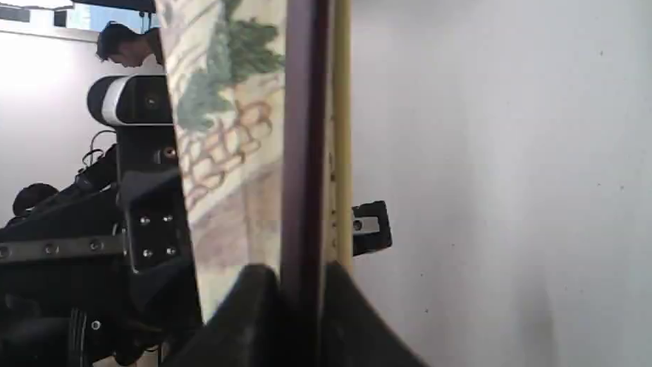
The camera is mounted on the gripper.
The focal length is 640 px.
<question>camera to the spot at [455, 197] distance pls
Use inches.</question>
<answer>14.8</answer>
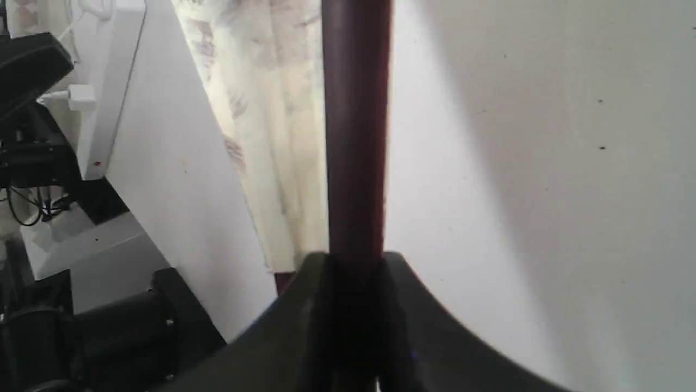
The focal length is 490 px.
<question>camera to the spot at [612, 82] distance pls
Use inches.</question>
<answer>6.5</answer>
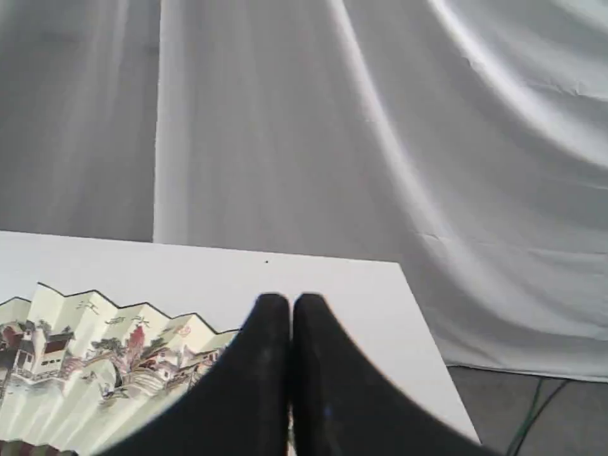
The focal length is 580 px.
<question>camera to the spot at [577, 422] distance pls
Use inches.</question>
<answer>67.7</answer>
